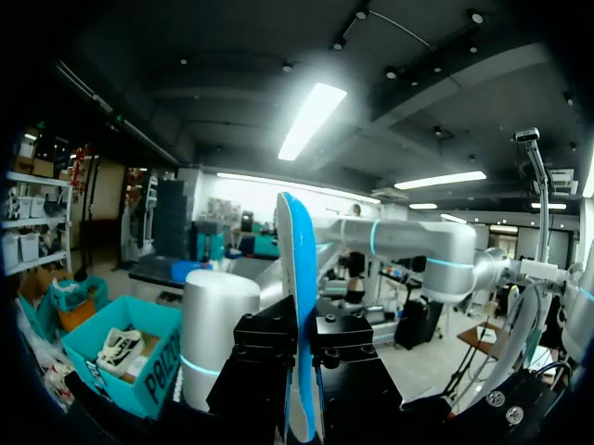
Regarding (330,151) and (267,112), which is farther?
(330,151)

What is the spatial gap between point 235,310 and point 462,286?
446 millimetres

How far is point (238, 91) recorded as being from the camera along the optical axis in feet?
6.71

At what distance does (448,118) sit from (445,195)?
3.13m

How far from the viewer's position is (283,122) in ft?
10.02

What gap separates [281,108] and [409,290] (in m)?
3.06

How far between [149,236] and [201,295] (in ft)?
12.78

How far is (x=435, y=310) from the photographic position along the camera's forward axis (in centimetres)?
170.0

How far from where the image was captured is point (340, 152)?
3.34 m

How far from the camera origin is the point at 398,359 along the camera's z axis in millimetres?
1508

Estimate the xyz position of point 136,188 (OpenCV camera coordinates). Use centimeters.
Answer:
(-320.5, -75.6, 274.3)

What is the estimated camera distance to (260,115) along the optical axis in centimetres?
288.5

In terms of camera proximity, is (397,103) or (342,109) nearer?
(397,103)

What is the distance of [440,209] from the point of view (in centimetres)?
491.8

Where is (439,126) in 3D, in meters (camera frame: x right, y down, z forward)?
(2.123, -1.565, 2.181)

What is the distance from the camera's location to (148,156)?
3484 mm

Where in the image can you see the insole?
(299, 307)

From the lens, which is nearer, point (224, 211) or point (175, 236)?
point (175, 236)
